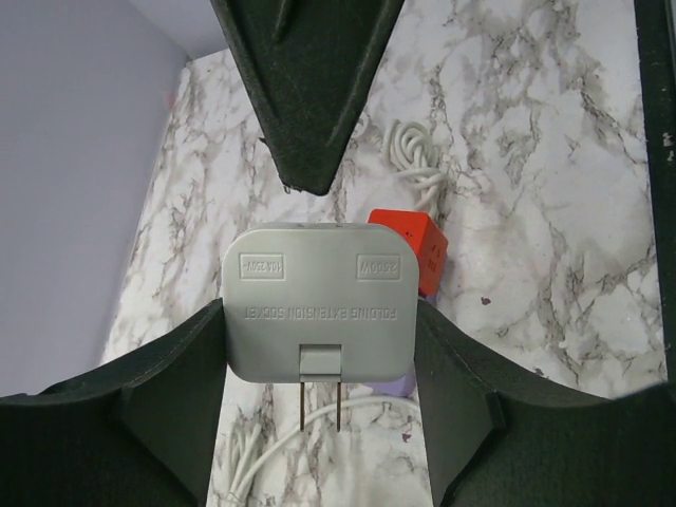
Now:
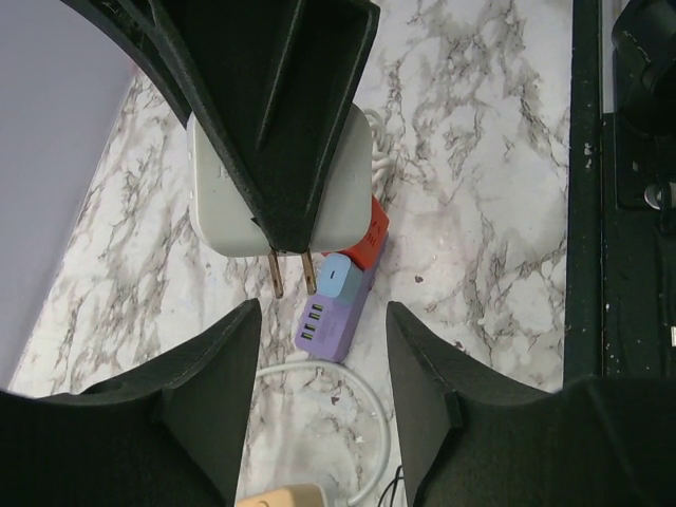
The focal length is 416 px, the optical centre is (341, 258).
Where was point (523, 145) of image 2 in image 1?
[589, 143]
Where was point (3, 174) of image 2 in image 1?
[59, 225]
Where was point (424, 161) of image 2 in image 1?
[477, 171]
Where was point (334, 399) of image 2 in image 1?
[405, 436]
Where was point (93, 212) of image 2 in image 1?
[143, 252]
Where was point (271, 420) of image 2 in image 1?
[341, 461]
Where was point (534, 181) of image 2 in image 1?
[608, 182]
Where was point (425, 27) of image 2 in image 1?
[463, 27]
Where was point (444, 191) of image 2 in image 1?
[503, 202]
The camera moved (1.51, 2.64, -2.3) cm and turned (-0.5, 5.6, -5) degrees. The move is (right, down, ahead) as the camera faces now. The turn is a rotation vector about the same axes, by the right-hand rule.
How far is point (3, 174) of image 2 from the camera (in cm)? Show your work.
Same point in image 1: (59, 225)
Lens distortion: small
Corrected for the turn = (59, 225) rotated by (0.5, -5.6, 5) degrees = (0, 190)
Disparity in y = 190 - 174 = 16 px
Pixels from centre = 190 - 258 = -68 px
Depth = (focal length × move down - pixels from centre × move ahead) / disparity = (416 × 2.64 - (-68) × (-2.3)) / 16 = (1098.24 - 156.4) / 16 = 941.84 / 16 = 58.9 cm
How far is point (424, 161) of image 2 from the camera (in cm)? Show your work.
Same point in image 1: (477, 171)
Lens distortion: small
Corrected for the turn = (477, 171) rotated by (0.5, -5.6, 5) degrees = (440, 180)
Disparity in y = 180 - 161 = 19 px
Pixels from centre = 180 - 258 = -78 px
Depth = (focal length × move down - pixels from centre × move ahead) / disparity = (416 × 2.64 - (-78) × (-2.3)) / 19 = (1098.24 - 179.4) / 19 = 918.84 / 19 = 48.4 cm
